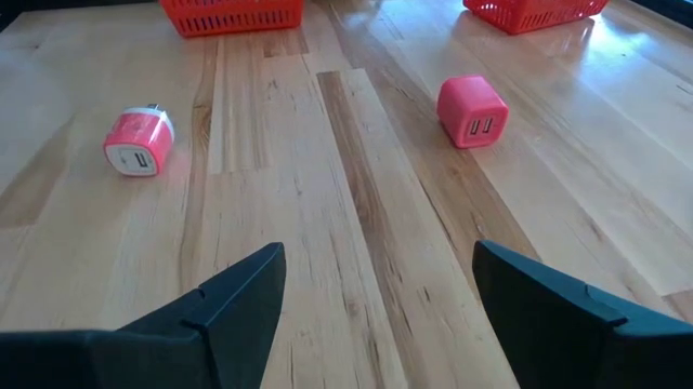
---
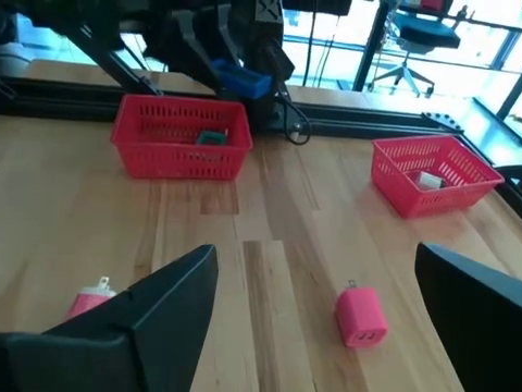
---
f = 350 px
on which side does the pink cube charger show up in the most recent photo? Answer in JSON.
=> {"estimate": "right"}
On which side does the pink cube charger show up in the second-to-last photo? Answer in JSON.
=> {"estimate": "right"}
